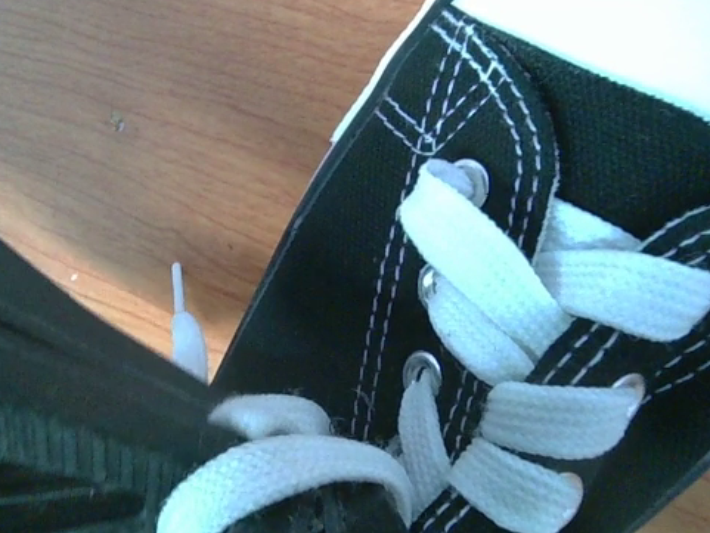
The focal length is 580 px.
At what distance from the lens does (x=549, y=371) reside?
7.8 cm

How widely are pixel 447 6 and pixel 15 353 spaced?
0.295 ft

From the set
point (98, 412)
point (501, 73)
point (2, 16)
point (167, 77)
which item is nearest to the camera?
point (98, 412)

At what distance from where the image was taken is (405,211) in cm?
8.9

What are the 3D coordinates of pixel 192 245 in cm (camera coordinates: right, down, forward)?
(-4.5, -0.6, 15.9)

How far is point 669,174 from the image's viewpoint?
80 mm

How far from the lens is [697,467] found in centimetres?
8.9

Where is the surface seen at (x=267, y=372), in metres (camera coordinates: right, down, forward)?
(-0.018, 0.022, 0.118)

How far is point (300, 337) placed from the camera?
11.5cm

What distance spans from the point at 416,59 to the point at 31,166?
0.463 feet

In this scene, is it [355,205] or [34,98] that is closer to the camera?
[355,205]

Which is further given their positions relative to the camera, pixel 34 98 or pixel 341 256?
pixel 34 98

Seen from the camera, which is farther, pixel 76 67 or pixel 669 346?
pixel 76 67

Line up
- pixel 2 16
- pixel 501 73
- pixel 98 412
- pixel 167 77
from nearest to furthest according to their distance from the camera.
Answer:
pixel 98 412, pixel 501 73, pixel 167 77, pixel 2 16

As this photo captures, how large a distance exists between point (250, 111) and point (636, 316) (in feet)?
0.37

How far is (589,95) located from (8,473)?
0.343ft

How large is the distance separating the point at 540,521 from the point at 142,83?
15.4 cm

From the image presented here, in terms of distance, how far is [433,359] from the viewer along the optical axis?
9.8 centimetres

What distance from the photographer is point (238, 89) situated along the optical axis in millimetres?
156

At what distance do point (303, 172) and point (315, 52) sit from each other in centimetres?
3.1

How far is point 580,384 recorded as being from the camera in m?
0.08

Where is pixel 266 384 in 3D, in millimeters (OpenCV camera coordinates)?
(-18, 24, 118)

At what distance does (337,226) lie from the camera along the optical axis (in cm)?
11.2
